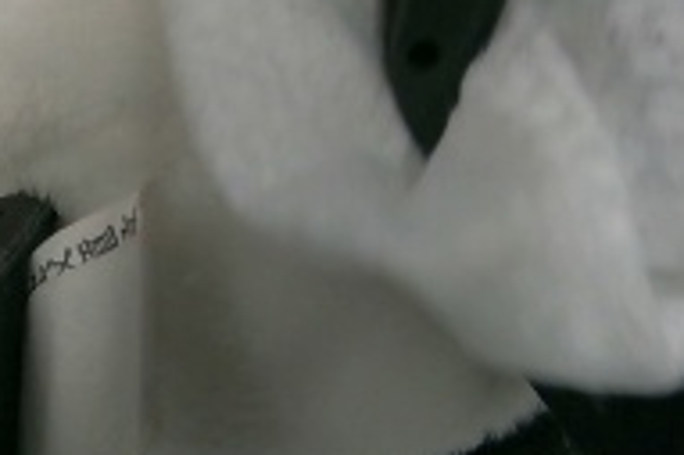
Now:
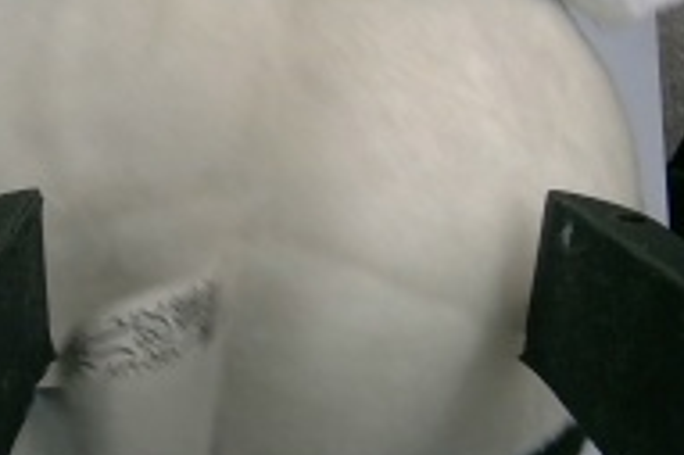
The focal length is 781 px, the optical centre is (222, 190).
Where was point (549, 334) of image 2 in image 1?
hidden
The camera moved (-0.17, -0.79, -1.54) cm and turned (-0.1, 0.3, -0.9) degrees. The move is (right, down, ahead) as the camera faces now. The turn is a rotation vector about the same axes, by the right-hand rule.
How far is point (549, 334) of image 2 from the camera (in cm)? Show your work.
Match in image 1: hidden, so can't triangulate
Depth by eye ≈ 9.2 cm
